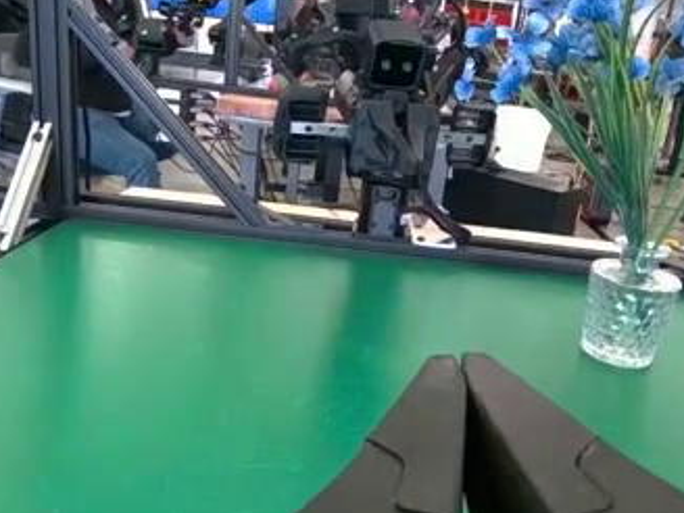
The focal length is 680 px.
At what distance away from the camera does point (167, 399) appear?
1.456ft

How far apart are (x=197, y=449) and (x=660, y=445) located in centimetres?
30.6

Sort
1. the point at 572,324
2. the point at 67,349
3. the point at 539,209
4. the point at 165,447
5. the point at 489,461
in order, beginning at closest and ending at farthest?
the point at 489,461, the point at 165,447, the point at 67,349, the point at 572,324, the point at 539,209

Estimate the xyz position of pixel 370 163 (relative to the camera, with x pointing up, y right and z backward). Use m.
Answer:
(0.078, 0.025, -0.579)

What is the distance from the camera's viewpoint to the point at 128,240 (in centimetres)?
74.3

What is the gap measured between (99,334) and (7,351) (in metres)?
0.06

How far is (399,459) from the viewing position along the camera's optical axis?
69 millimetres

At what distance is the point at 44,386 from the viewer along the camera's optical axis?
443 mm

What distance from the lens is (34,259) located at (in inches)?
25.95

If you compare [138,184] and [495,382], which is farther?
[138,184]

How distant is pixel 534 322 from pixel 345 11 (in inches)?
13.10

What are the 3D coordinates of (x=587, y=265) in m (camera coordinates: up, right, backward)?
(-0.011, 0.296, -0.799)

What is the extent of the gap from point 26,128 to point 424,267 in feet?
2.17

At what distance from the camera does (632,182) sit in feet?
1.75

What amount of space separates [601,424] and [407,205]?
1.226ft

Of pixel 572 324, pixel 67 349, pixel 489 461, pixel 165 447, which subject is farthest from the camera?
pixel 572 324

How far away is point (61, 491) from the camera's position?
34.9cm

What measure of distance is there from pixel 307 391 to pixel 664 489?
1.380 ft

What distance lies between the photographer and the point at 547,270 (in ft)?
2.60

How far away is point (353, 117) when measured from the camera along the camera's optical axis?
0.58 m

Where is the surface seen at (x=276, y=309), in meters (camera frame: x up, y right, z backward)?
(-0.047, -0.057, -0.601)

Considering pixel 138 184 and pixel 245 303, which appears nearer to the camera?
pixel 245 303
